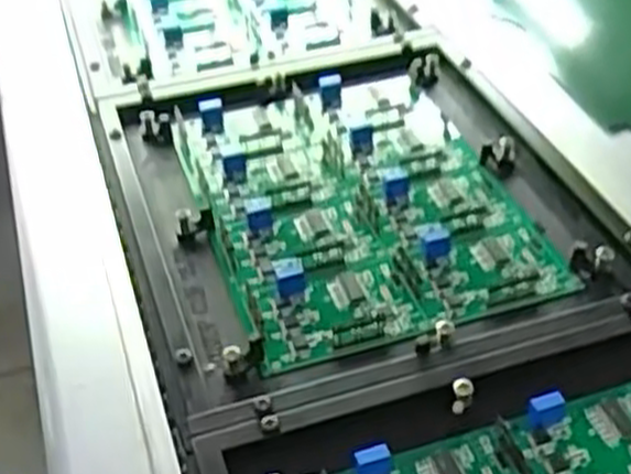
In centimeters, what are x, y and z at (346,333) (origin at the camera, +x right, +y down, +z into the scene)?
(1.3, 4.1, 38.0)

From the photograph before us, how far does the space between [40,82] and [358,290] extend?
22.94 inches

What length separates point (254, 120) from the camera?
523mm

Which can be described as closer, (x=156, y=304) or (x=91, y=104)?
(x=156, y=304)

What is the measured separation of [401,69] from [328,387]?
0.239m

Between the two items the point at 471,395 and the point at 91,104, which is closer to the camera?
the point at 471,395

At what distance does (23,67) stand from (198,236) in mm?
536

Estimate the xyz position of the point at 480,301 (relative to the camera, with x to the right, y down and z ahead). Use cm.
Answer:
(7.5, 2.9, 40.1)

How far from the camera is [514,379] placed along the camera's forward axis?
1.180ft

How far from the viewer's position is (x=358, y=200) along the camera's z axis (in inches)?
17.54

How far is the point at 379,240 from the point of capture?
431 mm

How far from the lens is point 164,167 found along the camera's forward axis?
0.475 m

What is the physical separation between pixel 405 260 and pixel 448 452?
0.342 feet

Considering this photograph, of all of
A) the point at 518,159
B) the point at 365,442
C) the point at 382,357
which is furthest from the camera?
the point at 518,159

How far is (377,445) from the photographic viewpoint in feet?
1.100

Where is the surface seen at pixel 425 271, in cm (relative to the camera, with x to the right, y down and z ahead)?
(5.1, 1.6, 41.5)

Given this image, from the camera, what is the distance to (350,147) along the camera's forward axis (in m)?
0.476

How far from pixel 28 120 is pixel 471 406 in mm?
759

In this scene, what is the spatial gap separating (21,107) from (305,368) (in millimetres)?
691

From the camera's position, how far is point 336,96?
522 millimetres

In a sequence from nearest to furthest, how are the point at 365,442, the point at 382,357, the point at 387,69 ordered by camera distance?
1. the point at 365,442
2. the point at 382,357
3. the point at 387,69

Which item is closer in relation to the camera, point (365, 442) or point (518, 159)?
point (365, 442)

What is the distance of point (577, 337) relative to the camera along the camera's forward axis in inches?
14.72
